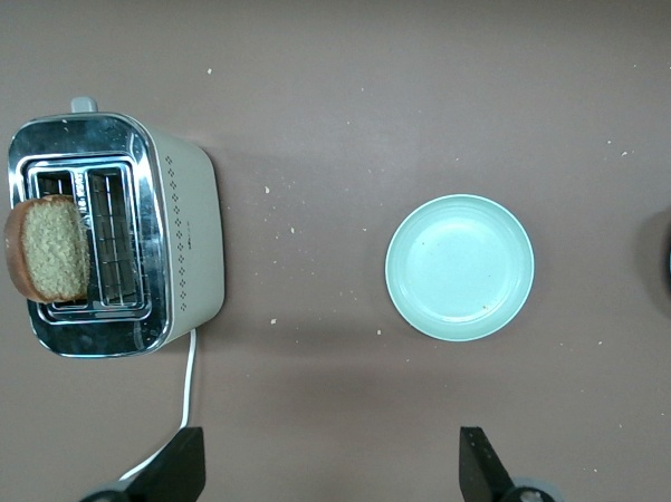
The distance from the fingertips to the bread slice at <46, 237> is 0.40 m.
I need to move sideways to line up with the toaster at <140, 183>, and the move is 0.21 m to the left.
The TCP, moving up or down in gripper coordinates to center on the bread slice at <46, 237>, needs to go 0.07 m up.
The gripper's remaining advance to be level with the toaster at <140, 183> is 0.27 m.
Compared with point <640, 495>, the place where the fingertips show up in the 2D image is higher.
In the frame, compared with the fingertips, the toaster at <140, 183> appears higher.
